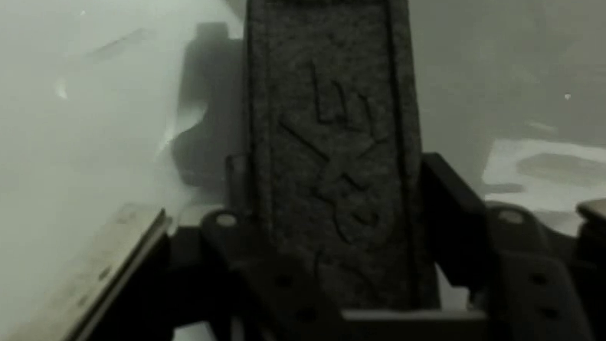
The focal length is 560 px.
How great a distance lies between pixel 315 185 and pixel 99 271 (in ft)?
0.227

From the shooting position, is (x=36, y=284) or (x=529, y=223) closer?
(x=529, y=223)

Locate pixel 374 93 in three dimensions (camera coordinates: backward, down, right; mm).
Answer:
(-165, -22, 20)

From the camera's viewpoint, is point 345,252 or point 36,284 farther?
point 36,284

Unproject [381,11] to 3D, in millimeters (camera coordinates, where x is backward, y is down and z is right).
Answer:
(-172, -48, 24)

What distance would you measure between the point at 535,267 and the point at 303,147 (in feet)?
0.228

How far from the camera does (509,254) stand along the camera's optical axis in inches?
4.39

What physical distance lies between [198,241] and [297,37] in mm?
73

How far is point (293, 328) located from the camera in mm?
87

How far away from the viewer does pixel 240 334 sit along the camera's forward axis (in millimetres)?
105

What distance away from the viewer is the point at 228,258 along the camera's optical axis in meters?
0.106

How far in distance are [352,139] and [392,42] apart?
33 millimetres

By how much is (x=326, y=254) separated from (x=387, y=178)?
0.088 ft

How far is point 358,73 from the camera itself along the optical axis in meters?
0.166

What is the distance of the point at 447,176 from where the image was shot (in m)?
0.153

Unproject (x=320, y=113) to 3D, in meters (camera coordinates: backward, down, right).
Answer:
(-0.160, -0.016, 0.005)

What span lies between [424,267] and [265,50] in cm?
7.4

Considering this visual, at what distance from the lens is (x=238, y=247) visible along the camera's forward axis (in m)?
0.111

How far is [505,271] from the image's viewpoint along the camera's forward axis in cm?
10.5

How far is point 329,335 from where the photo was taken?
85 mm
